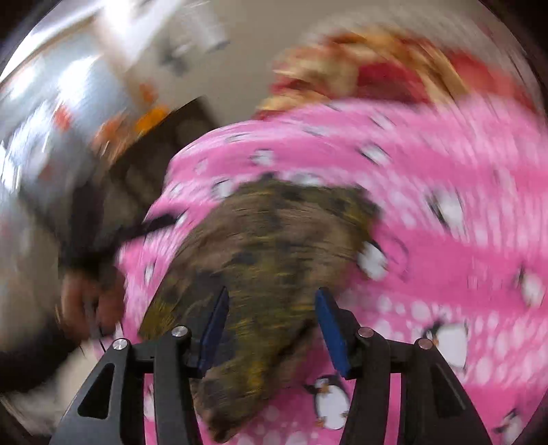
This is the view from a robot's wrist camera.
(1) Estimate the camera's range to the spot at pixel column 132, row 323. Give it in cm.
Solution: I'd say 28.2 cm.
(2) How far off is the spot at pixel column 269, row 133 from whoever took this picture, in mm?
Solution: The camera is 376 mm from the spot at pixel column 269, row 133.
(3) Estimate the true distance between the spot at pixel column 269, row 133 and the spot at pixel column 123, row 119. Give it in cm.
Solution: Around 216.9 cm.
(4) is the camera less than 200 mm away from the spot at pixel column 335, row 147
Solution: no
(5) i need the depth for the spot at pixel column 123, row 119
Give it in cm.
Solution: About 154.1 cm.
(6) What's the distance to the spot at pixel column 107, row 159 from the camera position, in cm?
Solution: I'd say 149.6 cm.
